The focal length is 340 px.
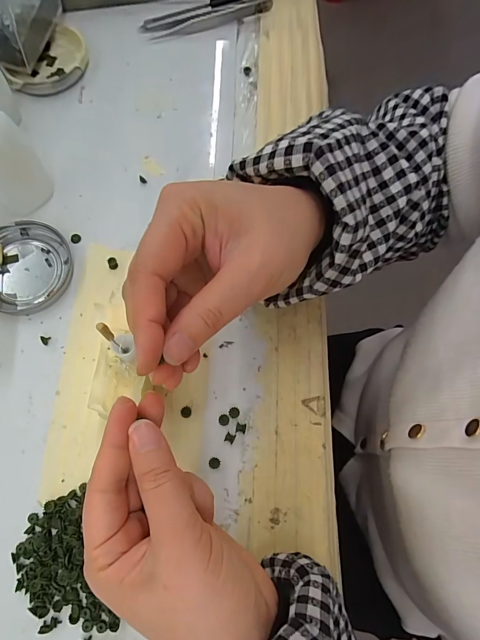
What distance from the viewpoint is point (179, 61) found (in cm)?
38.8

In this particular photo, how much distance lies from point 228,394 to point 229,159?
214 millimetres

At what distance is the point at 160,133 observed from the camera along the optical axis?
348 millimetres

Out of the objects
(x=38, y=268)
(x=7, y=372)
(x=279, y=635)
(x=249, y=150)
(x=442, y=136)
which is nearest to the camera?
(x=279, y=635)

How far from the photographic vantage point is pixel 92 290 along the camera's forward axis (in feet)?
0.873

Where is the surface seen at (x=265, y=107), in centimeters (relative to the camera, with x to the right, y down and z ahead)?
(1.3, -17.6, 36.8)

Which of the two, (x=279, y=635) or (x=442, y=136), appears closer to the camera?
(x=279, y=635)

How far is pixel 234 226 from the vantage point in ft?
0.566

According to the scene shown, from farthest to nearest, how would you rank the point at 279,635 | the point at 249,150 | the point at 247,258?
1. the point at 249,150
2. the point at 247,258
3. the point at 279,635

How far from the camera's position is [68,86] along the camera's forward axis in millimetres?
354

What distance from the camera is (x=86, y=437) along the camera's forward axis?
0.214 meters

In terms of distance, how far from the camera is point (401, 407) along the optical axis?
25.5 centimetres

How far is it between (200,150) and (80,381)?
0.232m

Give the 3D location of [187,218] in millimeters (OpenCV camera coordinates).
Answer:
(-27, -40, 165)

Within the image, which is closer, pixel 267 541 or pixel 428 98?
pixel 267 541

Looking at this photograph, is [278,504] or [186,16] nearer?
[278,504]

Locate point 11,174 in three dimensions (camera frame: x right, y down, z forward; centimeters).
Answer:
(-17.9, -10.4, 26.7)

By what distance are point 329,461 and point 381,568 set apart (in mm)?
178

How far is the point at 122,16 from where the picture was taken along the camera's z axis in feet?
1.352

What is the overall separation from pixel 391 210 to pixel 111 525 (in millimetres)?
235

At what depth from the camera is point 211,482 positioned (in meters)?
0.214

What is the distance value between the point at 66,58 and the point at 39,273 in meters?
0.234

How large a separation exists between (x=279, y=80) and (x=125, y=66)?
0.473ft
